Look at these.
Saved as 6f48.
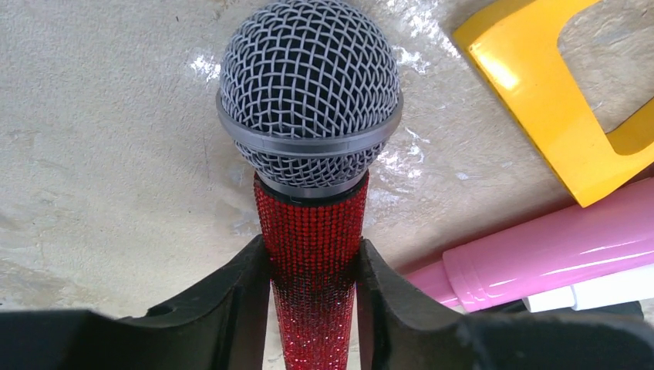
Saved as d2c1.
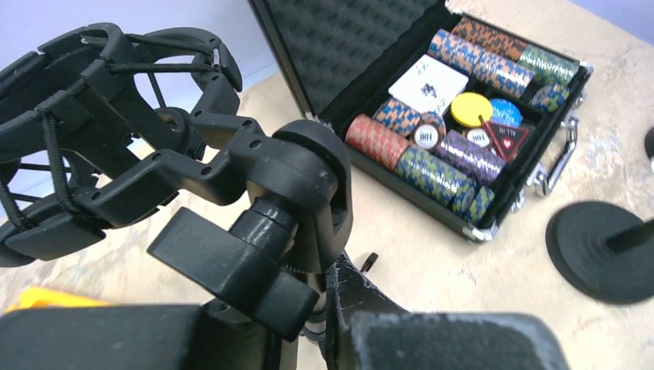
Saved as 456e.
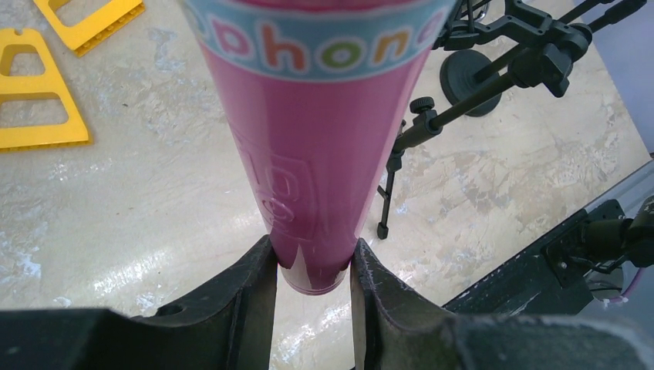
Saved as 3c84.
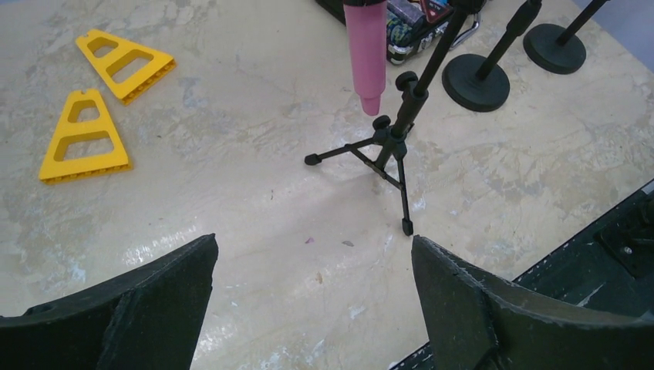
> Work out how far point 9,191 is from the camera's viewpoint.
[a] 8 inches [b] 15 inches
b
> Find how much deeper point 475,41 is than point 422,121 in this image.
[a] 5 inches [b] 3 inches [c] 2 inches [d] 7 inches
b
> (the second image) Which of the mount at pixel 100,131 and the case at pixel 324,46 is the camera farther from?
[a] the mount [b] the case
b
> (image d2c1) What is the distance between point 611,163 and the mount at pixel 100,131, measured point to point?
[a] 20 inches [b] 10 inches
a
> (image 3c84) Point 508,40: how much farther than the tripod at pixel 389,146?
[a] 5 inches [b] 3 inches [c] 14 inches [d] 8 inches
b
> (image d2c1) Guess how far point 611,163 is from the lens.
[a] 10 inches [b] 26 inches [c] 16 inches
c
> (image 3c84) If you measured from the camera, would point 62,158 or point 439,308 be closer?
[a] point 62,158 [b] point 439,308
b
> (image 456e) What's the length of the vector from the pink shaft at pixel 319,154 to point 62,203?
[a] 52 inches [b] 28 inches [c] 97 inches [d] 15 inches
d
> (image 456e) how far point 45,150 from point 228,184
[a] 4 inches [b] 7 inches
b
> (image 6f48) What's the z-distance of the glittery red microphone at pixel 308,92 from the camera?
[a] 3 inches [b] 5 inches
a
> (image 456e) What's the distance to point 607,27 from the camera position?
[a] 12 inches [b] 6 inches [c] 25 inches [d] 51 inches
c
